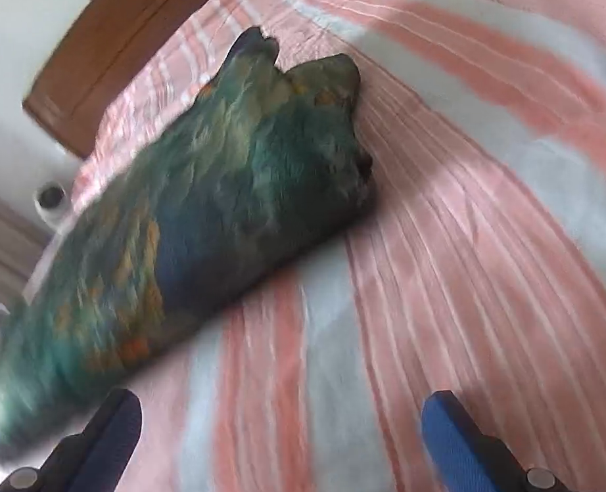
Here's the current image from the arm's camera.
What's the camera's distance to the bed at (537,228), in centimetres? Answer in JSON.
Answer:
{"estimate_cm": 13}
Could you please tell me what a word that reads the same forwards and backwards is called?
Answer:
Such a word is called a palindrome.
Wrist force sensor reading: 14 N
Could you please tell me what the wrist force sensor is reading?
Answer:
The wrist force sensor is reading 14 N.
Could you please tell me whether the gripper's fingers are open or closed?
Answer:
Open, spread apart
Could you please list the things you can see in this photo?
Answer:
I can see a dark green mottled soft object, a striped bed sheet, a brown wooden panel, a small round item in the background and two gripper fingers.
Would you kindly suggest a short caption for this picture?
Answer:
Green mottled bundle on striped bedding
